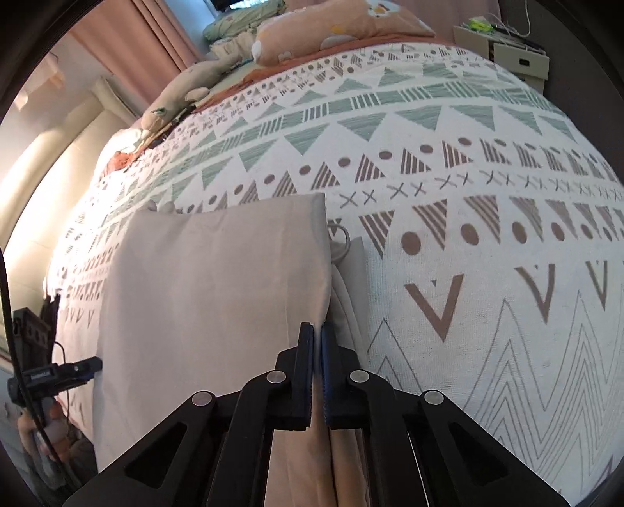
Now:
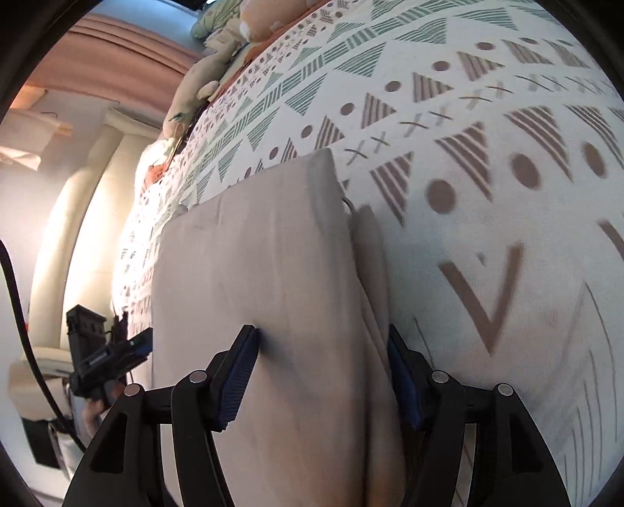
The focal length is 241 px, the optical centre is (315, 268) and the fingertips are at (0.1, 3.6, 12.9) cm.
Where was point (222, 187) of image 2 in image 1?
[205, 195]
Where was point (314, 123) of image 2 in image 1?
[312, 165]
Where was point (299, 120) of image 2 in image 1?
[298, 157]
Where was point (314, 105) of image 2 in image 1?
[313, 149]
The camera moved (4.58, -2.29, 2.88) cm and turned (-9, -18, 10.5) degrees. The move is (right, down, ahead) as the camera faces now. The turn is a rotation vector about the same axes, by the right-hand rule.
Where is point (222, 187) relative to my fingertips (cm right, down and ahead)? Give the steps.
Same point in image 1: (205, 195)
Lens distortion: too large to triangulate
Depth by eye ~ 28.0 cm
Right of the camera ~ -12.1 cm
Down from the camera ~ -10.5 cm
Offset = (right, down, depth) - fingertips = (-12.1, -10.5, 28.0) - (0.1, 3.6, 12.9) = (-12.2, -14.1, 15.1) cm
Between the fingers? no
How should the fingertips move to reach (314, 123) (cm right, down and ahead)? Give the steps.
Same point in image 1: (312, 165)
Lens distortion: large, but it has little effect on this depth
Corrected for the turn = (312, 165) rotated by (9, 18, -10.5) degrees = (367, 107)
Parallax in x = 367 - 314 = 53 px
Pixels from centre = 367 - 315 = 52 px
Depth = (focal length * move right - pixels from centre * move ahead) / parallax = (241 * 4.58 - 52 * 2.88) / 53 = (1103.78 - 149.76) / 53 = 954.02 / 53 = 18.0 cm
Right of the camera ~ -0.2 cm
Down from the camera ~ -12.5 cm
Offset = (right, down, depth) - fingertips = (-0.2, -12.5, 18.0) - (0.1, 3.6, 12.9) = (-0.3, -16.1, 5.1) cm
Between the fingers? no
